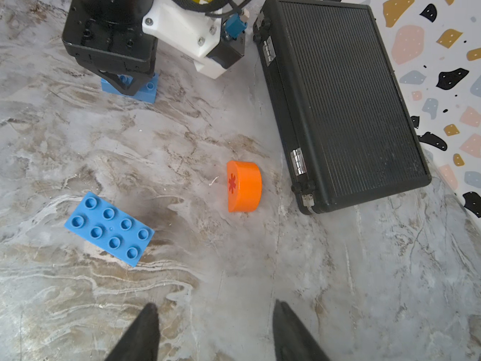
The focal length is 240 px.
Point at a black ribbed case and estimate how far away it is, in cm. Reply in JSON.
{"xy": [349, 139], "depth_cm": 33.2}
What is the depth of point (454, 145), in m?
0.476
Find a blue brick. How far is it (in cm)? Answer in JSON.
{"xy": [104, 225], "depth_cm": 20.0}
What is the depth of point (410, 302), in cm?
38.5
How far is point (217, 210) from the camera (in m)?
0.316
